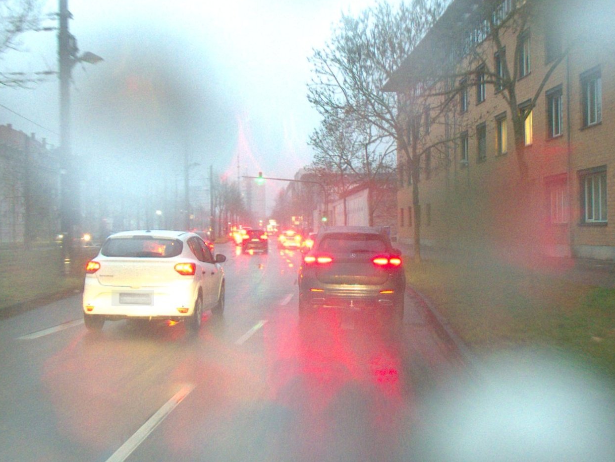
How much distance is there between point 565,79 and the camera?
107 ft

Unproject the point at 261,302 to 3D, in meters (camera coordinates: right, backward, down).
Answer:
(-0.75, -13.10, 1.11)

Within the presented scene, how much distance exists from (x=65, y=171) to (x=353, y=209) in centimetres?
1248

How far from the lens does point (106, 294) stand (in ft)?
36.5

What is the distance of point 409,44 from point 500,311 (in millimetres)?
6369

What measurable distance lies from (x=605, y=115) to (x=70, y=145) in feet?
60.4

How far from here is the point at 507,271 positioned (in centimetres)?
2253

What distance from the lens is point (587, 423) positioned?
5809 mm

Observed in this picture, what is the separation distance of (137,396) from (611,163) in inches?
874

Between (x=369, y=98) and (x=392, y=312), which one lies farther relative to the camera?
(x=369, y=98)

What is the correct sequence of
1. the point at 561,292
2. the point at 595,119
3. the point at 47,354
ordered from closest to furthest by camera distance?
the point at 47,354, the point at 561,292, the point at 595,119

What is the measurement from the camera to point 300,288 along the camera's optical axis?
13.1 metres

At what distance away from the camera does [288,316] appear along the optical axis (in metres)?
13.1

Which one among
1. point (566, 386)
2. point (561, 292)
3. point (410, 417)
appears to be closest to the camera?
point (566, 386)

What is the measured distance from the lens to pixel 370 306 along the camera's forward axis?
13.1 metres

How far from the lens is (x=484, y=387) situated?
806 cm

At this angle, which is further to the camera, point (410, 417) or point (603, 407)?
point (410, 417)

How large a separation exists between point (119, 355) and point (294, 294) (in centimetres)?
319

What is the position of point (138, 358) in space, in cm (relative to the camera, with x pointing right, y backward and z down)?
(-235, -1112, 168)

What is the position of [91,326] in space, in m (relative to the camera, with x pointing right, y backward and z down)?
(-2.99, -11.13, 1.25)

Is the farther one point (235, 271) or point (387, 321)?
point (387, 321)

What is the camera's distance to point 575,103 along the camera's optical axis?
31.5 meters

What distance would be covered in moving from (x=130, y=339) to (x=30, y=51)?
29.9ft
